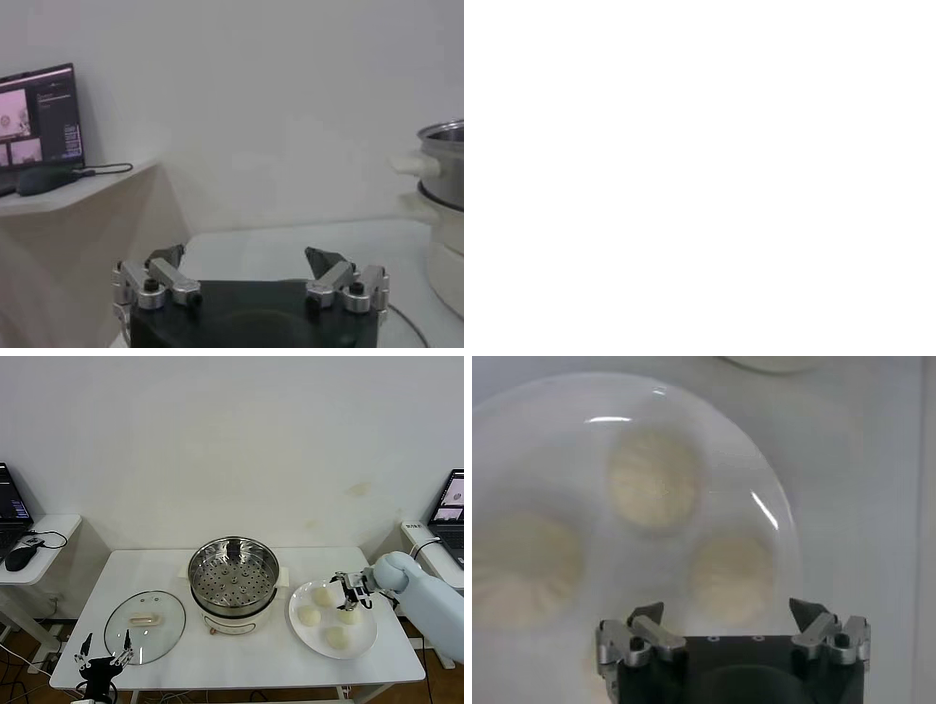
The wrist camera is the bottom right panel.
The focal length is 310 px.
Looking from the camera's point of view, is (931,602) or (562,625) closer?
(562,625)

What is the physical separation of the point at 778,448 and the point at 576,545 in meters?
0.221

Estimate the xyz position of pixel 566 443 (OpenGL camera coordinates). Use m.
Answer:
(-0.106, 0.067, -0.245)

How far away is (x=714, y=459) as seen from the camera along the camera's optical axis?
287 mm

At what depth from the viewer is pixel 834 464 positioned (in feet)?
1.173

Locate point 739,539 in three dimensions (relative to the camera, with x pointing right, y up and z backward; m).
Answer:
(0.034, -0.009, -0.298)

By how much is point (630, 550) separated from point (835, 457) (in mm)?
256

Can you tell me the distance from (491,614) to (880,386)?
0.482 m

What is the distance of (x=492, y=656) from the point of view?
0.223m

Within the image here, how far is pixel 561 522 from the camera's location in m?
0.246

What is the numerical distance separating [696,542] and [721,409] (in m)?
0.135

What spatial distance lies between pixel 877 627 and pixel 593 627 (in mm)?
328

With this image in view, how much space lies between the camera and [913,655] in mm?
392

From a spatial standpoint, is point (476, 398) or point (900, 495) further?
point (900, 495)

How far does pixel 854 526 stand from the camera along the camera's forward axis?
1.193ft

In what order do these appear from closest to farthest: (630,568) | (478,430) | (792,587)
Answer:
(478,430)
(630,568)
(792,587)

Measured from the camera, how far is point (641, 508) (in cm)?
27.0

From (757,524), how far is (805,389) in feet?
0.563

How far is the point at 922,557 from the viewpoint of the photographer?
40.2cm

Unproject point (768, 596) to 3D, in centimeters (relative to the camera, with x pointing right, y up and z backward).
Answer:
(6.3, -6.5, -30.1)

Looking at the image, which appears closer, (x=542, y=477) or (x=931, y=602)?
(x=542, y=477)

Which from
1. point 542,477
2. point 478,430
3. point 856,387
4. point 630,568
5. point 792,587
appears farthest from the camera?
point 856,387

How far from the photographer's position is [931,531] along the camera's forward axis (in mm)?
408
